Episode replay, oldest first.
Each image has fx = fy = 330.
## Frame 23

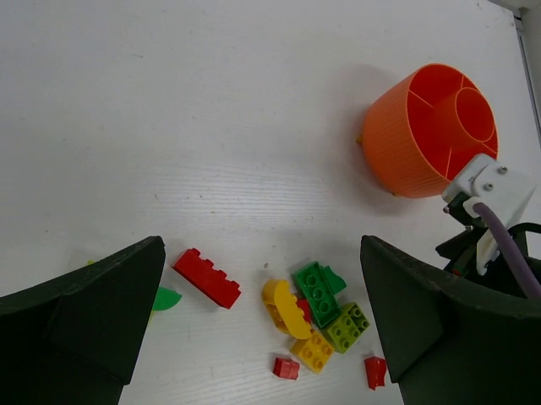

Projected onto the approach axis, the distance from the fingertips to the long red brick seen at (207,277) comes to 2.1 inches.
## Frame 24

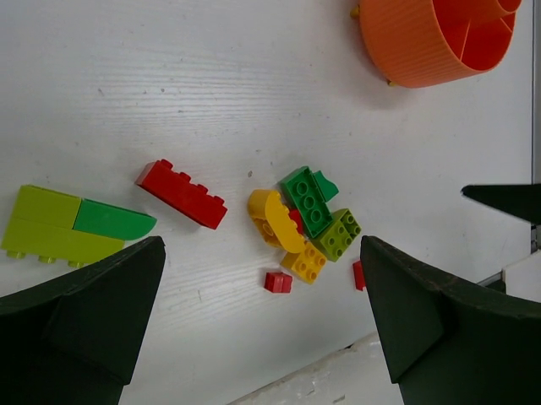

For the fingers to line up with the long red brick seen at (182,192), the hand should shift 2.3 inches left.
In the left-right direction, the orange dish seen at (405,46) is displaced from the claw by 5.1 inches right.
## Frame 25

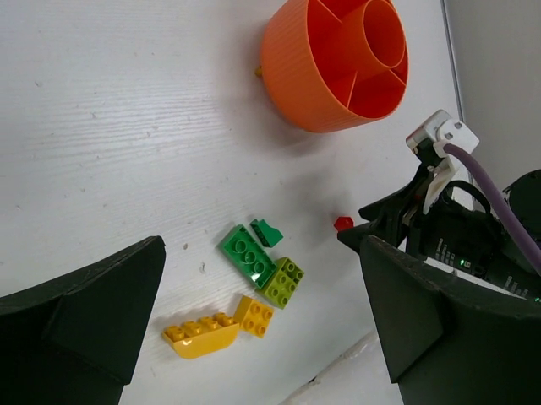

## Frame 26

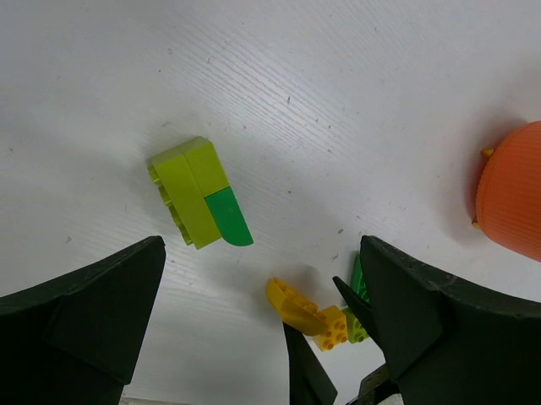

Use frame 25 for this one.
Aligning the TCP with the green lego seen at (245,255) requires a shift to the left.
